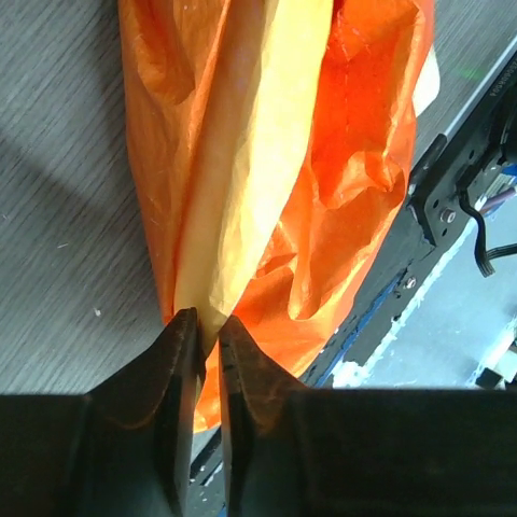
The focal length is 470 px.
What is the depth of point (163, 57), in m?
0.115
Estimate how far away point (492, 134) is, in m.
0.302
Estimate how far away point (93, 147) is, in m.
0.143
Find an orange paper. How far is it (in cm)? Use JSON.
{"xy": [271, 81], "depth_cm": 9.9}
